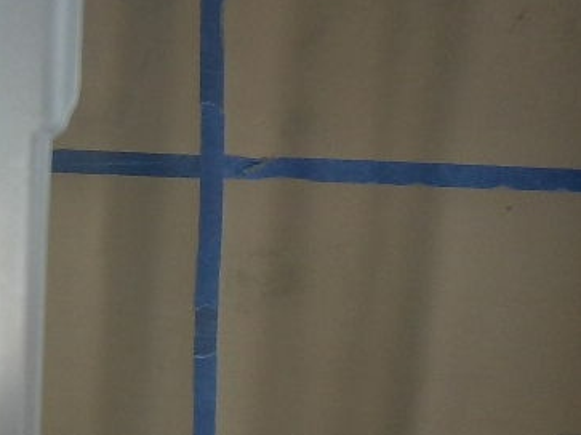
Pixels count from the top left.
How far does point (280, 232) lie from the point of view of this shot?
Looks like 31.8 centimetres.
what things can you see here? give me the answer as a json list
["brown surface", "vertical strip of blue tape", "horizontal strip of blue tape", "pale grey object at the left edge"]
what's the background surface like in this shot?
it's a plain, dull brown surface with a few soft shadows and faint marks.
what is distance of the brown table at (458, 336) to the camera
About 33.0 centimetres from the camera.
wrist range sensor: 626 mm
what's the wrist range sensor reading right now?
the wrist range sensor reads 626 mm.
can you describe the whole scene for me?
two strips of blue tape cross on a plain brown surface, with soft shadowy bands running over it. a pale, smooth grey object with a rounded edge pokes in along the left side.
